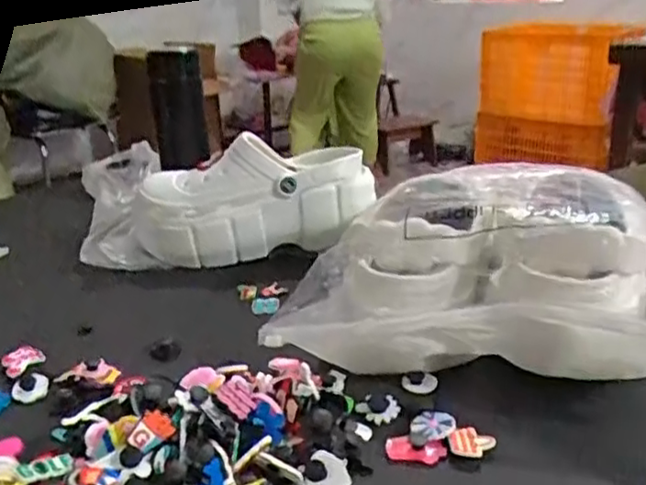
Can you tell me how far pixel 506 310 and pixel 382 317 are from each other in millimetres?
80

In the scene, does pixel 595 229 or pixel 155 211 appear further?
pixel 155 211

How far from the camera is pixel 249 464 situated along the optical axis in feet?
1.25

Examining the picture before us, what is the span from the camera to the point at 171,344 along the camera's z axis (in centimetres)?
51.6

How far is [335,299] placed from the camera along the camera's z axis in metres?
0.47

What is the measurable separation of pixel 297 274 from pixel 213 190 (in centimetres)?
12.0

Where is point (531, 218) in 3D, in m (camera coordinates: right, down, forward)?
(0.135, -0.016, 0.432)

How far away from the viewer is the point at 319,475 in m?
0.37

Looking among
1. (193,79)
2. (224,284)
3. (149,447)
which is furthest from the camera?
(193,79)

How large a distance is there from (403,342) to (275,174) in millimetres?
266

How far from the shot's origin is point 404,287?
45.1 centimetres

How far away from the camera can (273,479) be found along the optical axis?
1.230ft

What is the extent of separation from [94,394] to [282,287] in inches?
7.80

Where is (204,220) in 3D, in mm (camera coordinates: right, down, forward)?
(-116, -21, 652)

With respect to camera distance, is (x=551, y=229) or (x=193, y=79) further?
(x=193, y=79)

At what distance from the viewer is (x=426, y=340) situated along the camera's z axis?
44.2 cm

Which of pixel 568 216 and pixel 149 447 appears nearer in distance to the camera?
pixel 149 447

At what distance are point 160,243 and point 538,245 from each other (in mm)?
383

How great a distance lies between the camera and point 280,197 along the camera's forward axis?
65.4 cm

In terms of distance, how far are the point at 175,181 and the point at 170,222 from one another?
4.7cm

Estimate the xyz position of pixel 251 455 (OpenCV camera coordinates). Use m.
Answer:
(-0.040, 0.120, 0.378)

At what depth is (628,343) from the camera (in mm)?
389

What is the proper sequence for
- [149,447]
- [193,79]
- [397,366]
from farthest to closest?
1. [193,79]
2. [397,366]
3. [149,447]
